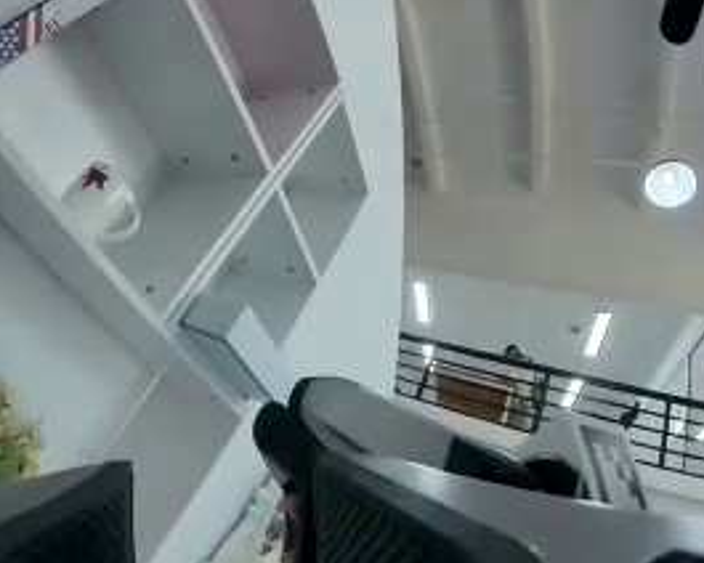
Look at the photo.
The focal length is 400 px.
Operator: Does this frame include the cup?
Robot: Yes.
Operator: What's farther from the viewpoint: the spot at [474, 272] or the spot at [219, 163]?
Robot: The spot at [474, 272].
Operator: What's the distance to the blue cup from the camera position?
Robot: Blue cup not visible.
